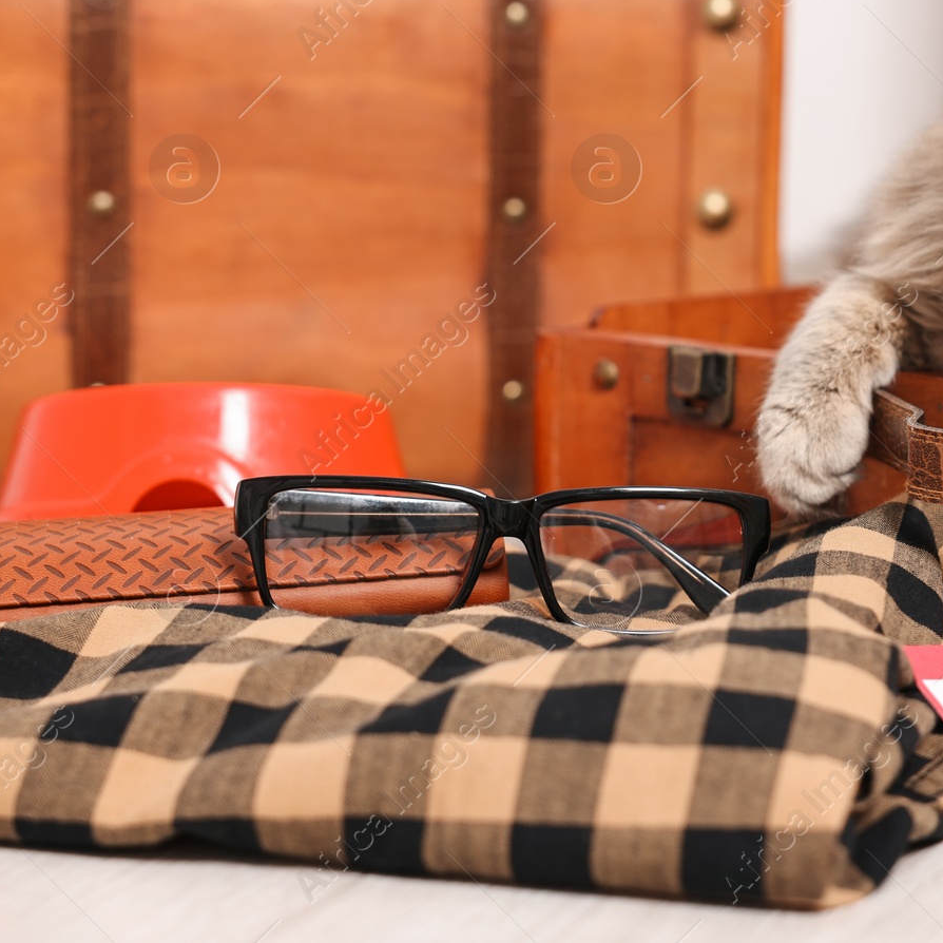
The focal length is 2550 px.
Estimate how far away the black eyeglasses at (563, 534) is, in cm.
68.0
